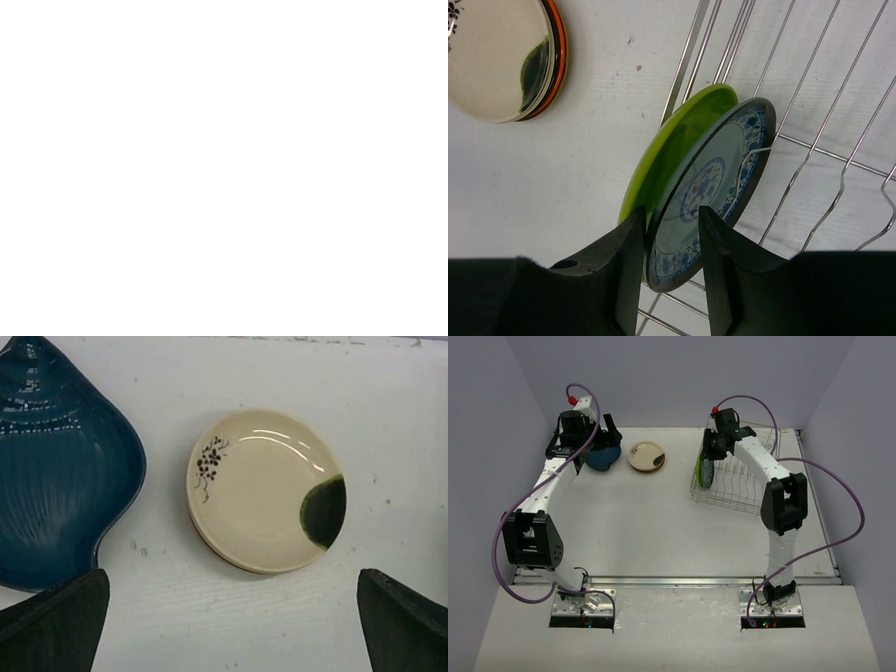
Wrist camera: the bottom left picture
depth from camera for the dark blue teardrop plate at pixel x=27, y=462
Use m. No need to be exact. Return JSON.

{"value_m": 0.35}

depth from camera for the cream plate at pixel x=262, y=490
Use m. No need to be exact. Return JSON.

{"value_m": 0.40}

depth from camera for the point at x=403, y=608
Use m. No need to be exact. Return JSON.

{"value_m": 0.10}

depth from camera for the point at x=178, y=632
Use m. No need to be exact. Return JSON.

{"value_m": 0.37}

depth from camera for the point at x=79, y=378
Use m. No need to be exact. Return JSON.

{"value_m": 0.37}

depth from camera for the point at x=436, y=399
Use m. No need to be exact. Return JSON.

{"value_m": 0.52}

